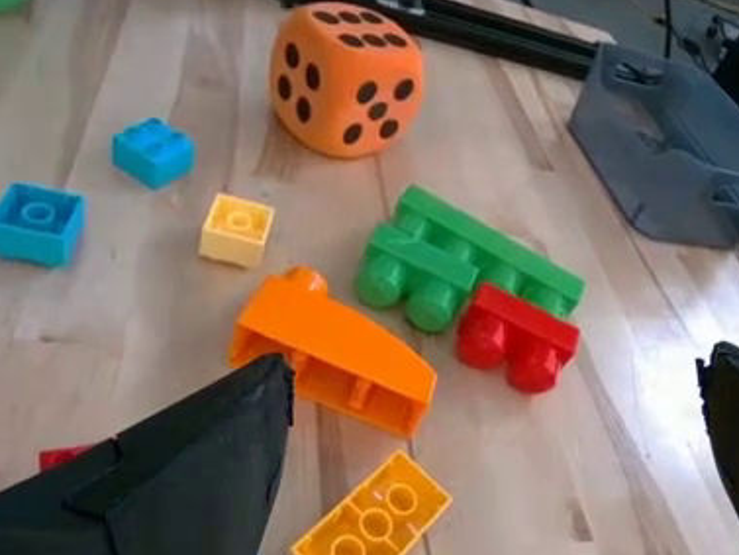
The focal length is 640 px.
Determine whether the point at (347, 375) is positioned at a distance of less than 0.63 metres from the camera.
yes

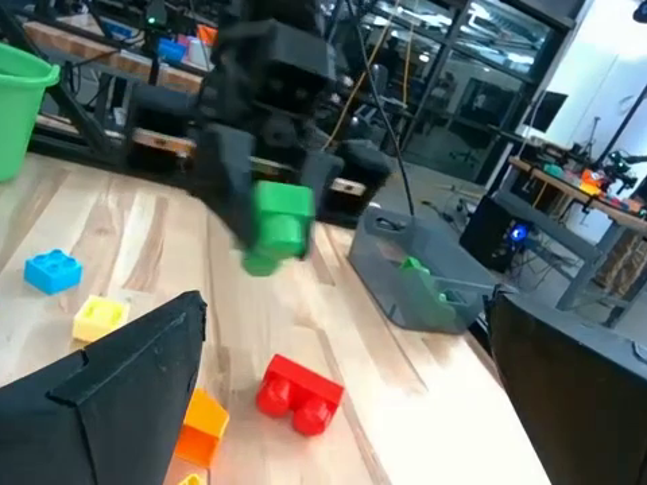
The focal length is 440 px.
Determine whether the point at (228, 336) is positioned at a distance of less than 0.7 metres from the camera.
yes

